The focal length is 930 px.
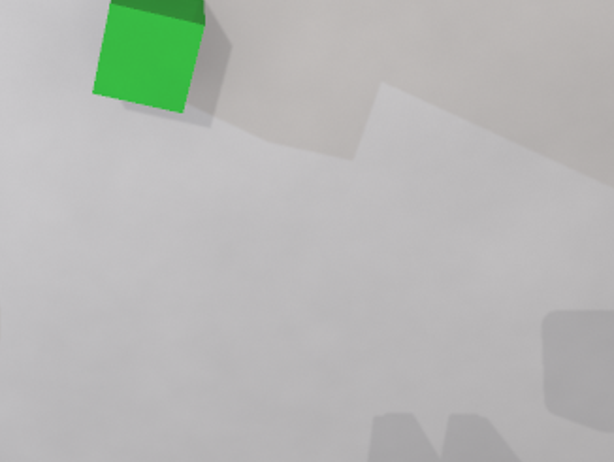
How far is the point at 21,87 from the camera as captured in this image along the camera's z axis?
334 millimetres

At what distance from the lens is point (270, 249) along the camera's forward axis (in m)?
0.379

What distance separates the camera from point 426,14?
0.338 meters

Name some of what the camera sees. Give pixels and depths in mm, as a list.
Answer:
- cube (149, 46): 300 mm

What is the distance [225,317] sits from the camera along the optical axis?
1.289ft

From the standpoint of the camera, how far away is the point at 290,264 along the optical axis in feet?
1.258
